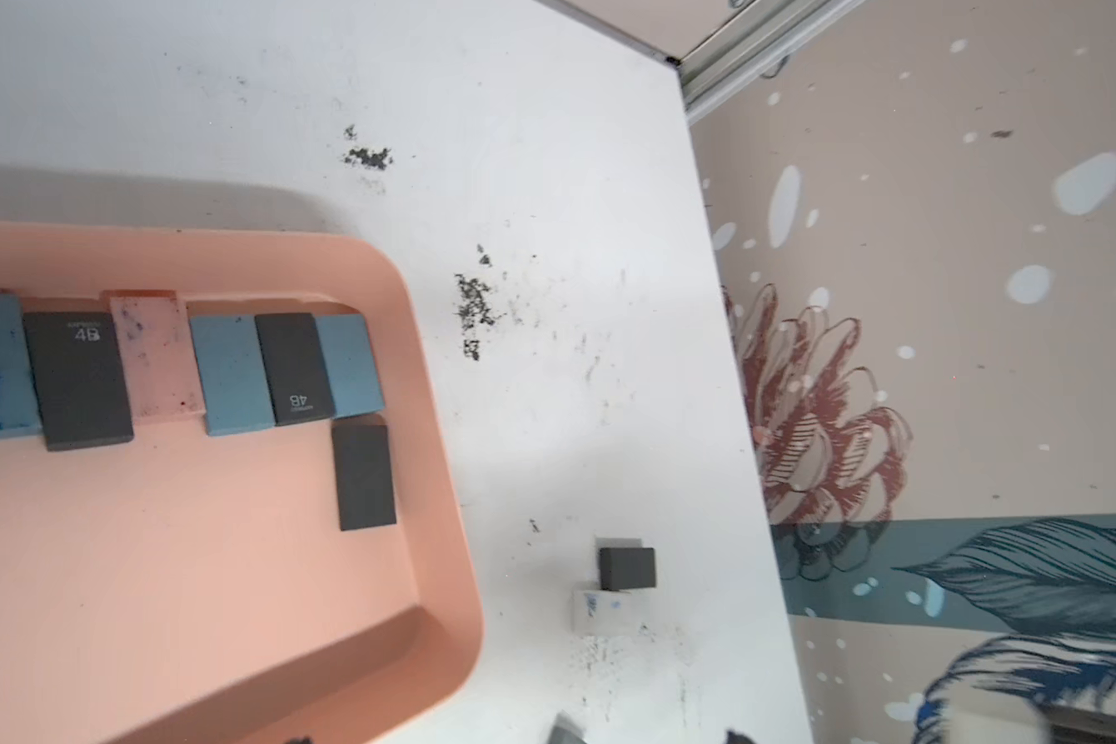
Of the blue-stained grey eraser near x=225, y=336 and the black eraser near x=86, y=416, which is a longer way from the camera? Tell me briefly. Farther: the blue-stained grey eraser
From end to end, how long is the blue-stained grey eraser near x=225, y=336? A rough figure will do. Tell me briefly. Somewhere around 0.05 m.
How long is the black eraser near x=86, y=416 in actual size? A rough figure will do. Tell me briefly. around 0.04 m
